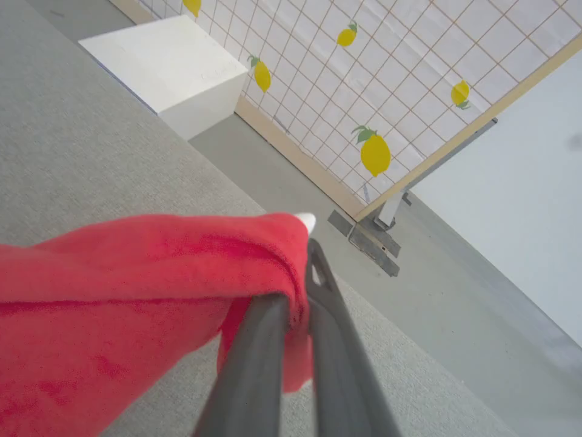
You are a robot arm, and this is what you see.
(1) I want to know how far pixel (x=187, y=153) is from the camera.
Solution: 12 inches
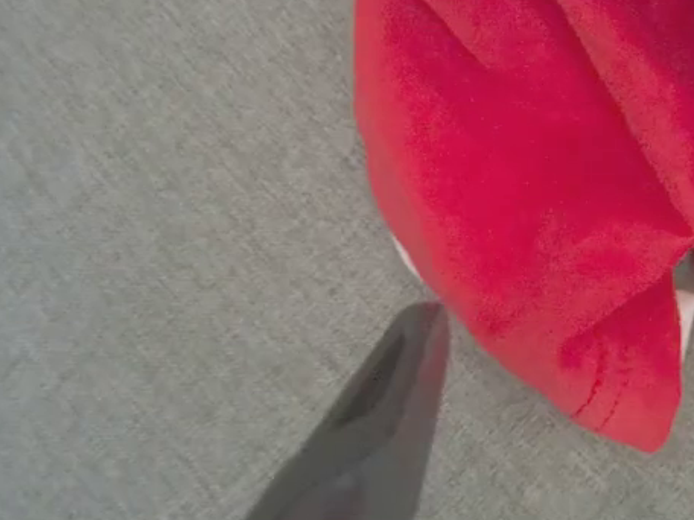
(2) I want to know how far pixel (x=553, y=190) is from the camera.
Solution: 5 inches
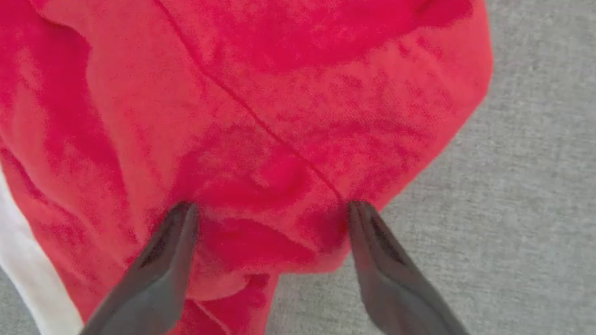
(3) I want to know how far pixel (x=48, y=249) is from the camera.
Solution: 5 inches
